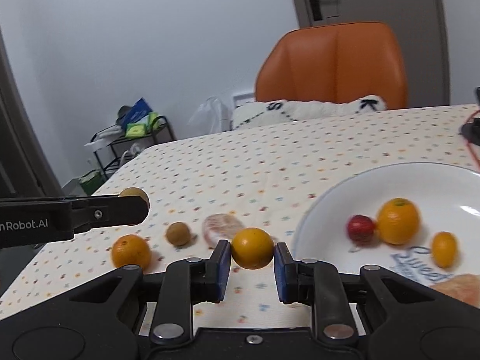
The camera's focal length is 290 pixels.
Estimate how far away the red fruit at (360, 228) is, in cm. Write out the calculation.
Physical size ≈ 2.4 cm
Edge pixels: (357, 244), (364, 215)
Size in pixels = √((364 - 357)² + (244 - 215)²) = 30 px
Distance from the camera = focal length × physical size / size in pixels = 290 × 2.4 / 30 = 23.2 cm
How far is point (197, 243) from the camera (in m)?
0.302
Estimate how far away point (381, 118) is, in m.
0.470
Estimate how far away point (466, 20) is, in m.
1.000
